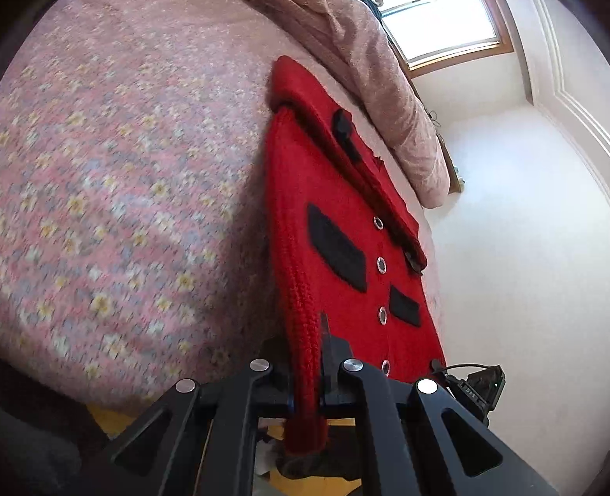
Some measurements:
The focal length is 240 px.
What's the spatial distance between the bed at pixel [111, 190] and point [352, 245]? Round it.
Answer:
21 cm.
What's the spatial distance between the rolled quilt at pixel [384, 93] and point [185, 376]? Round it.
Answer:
67 cm.
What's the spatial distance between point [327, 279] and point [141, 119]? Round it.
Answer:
17 cm.
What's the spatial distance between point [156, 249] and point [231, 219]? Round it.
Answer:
6 cm.
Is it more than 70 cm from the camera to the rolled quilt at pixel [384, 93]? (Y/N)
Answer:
N.
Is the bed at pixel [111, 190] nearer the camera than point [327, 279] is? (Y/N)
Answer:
Y.
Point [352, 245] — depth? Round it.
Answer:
24 cm.
